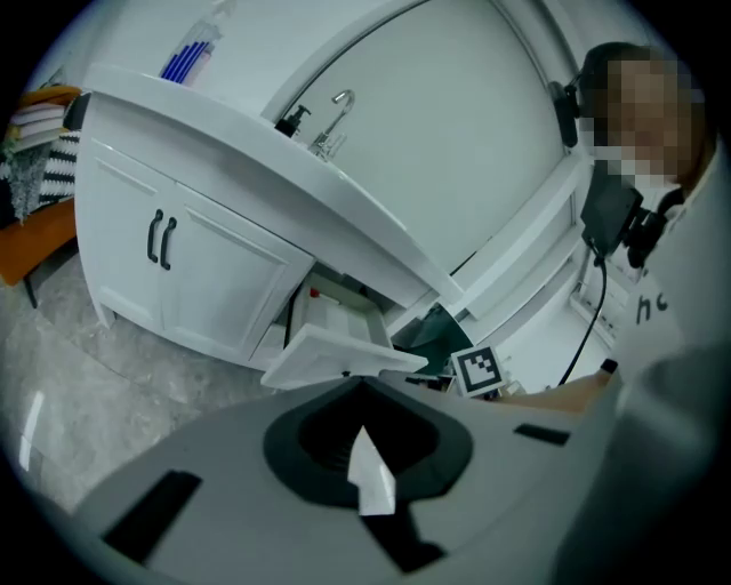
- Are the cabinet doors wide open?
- No, the cabinet doors are closed.
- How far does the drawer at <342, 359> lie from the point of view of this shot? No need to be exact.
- 11 in
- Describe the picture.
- A fisheye view over a grey gripper shows a white cabinet with a sink and mirror, an open drawer, and a person with a blurred face on the right.
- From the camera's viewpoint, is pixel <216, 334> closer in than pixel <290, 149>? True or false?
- false
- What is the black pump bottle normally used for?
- It is normally used for dispensing liquid such as soap.
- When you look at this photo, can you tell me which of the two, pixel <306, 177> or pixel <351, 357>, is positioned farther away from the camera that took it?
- pixel <351, 357>
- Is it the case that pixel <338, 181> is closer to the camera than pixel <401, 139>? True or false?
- true
